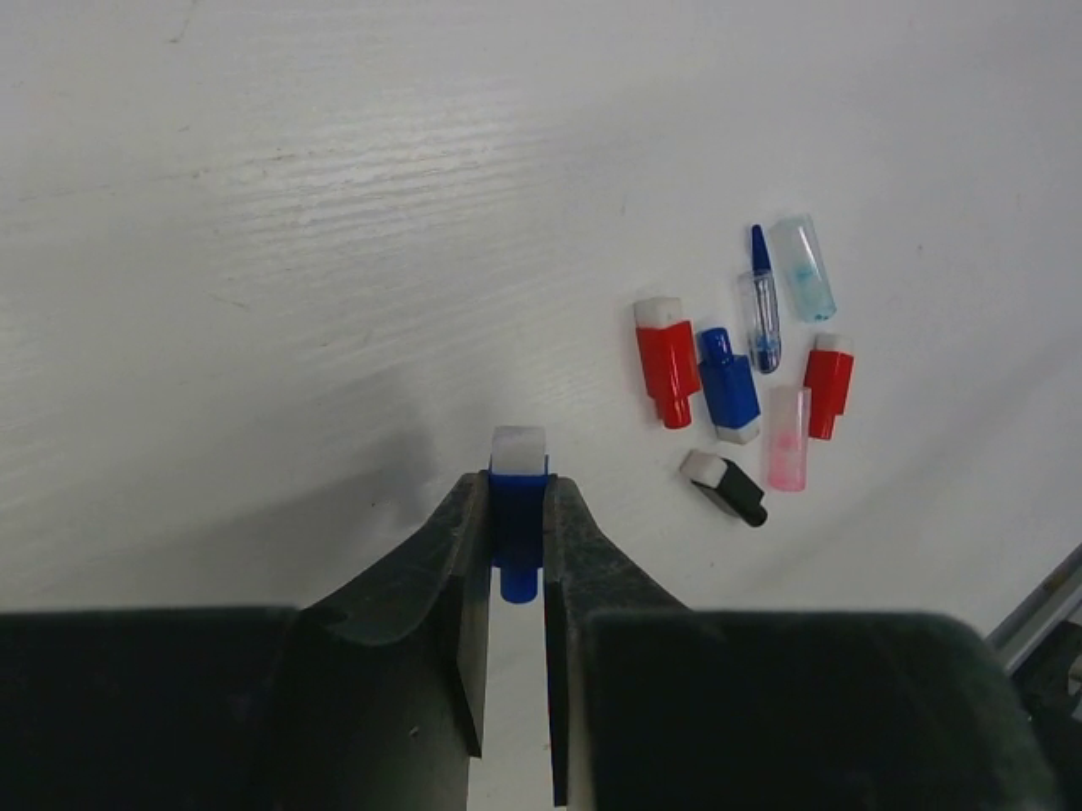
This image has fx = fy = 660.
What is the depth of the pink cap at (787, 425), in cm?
24.8
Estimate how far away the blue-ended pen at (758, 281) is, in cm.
22.8
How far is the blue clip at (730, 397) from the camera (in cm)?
22.4
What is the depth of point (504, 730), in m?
0.200
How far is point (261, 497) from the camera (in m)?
0.151
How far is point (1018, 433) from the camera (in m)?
0.366
